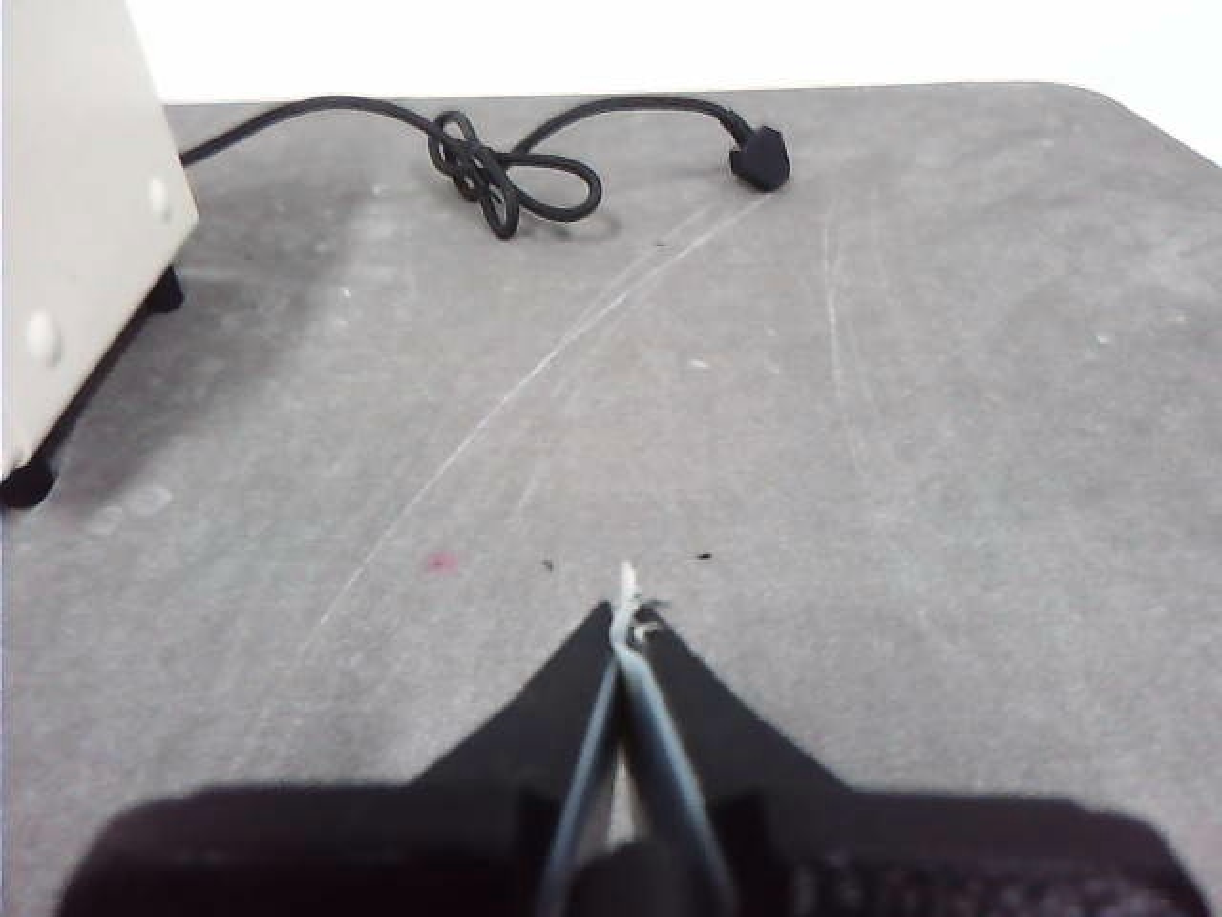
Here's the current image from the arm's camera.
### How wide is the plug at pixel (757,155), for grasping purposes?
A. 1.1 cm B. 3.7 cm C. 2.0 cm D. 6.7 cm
B.

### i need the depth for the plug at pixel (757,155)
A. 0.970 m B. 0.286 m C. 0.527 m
C.

